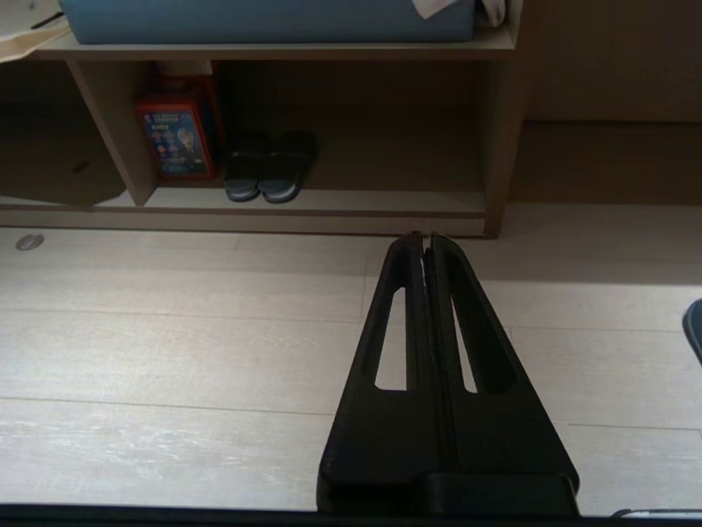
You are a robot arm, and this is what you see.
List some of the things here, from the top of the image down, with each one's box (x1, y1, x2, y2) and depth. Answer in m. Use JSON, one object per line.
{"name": "red box", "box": [136, 85, 221, 180], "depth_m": 1.058}
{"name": "gray slipper", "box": [259, 130, 319, 203], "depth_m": 1.158}
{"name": "gray slipper", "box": [224, 132, 272, 202], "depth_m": 1.126}

